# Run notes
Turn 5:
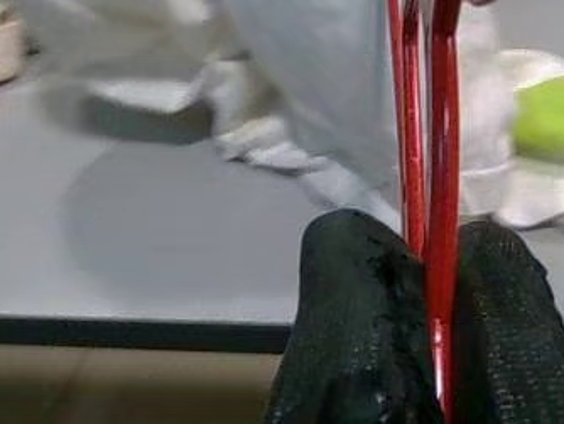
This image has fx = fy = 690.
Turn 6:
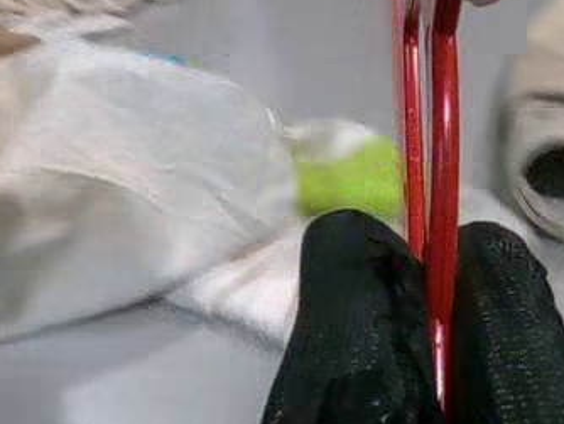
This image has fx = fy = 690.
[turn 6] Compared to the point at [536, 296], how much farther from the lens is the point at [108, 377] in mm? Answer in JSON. {"value_mm": 194}
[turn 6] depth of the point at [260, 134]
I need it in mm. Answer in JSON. {"value_mm": 332}
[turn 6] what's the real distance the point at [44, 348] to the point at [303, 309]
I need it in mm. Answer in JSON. {"value_mm": 230}
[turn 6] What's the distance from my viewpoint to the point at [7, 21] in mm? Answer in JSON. {"value_mm": 594}
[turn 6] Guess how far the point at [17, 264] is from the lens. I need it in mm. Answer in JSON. {"value_mm": 273}
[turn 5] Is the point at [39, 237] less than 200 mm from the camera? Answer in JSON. {"value": false}
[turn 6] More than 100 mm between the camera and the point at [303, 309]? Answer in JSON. {"value": false}
